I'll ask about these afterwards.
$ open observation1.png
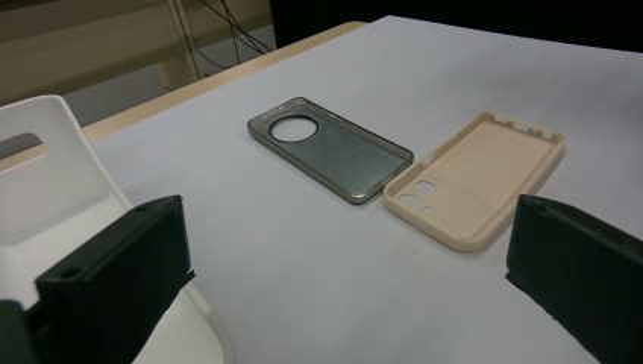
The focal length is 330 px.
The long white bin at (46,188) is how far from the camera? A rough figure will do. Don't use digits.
twenty-five centimetres

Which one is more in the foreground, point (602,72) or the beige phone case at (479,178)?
the beige phone case at (479,178)

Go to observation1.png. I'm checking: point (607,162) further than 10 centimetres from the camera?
yes

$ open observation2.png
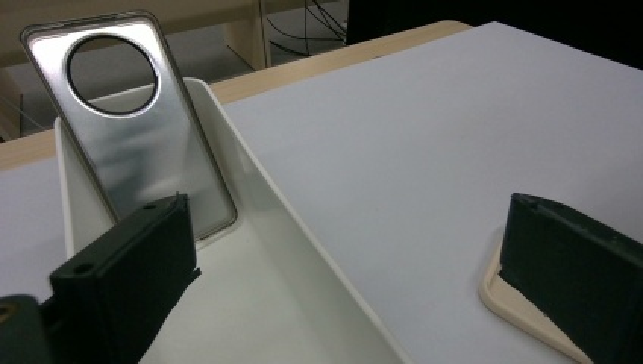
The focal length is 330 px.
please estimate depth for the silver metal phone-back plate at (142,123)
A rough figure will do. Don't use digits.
twenty-three centimetres

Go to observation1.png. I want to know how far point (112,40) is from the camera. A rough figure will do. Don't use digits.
one hundred thirty-nine centimetres

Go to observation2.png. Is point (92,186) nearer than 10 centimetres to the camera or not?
no

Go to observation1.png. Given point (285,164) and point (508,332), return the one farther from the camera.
point (285,164)

